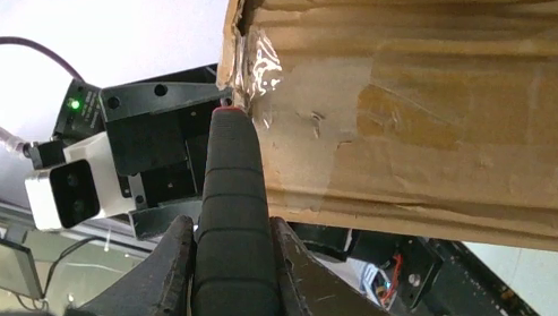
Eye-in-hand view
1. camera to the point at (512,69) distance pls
20 cm.
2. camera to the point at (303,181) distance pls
23 cm.
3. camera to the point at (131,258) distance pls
91 cm.
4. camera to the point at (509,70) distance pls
20 cm.
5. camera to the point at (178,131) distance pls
33 cm.
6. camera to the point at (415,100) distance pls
22 cm.
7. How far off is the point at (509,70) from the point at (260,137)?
11 cm.
